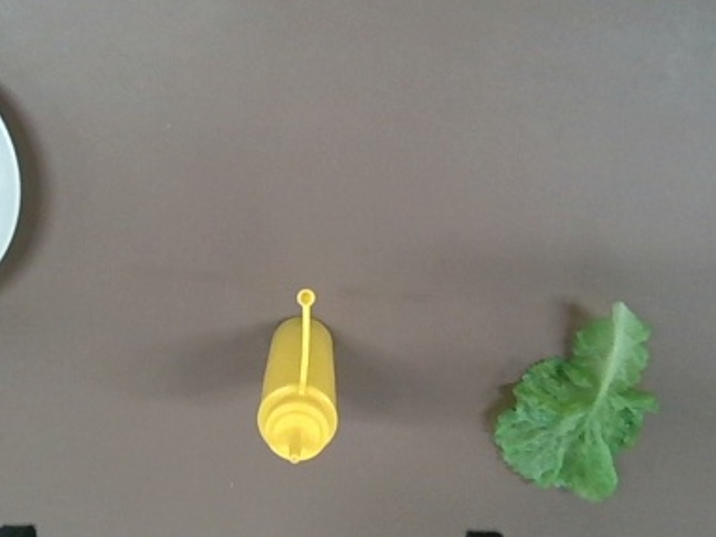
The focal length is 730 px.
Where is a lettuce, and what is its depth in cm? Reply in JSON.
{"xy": [575, 414], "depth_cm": 55.9}
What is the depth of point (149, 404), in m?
0.584
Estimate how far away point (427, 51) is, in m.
0.512
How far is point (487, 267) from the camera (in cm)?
55.3
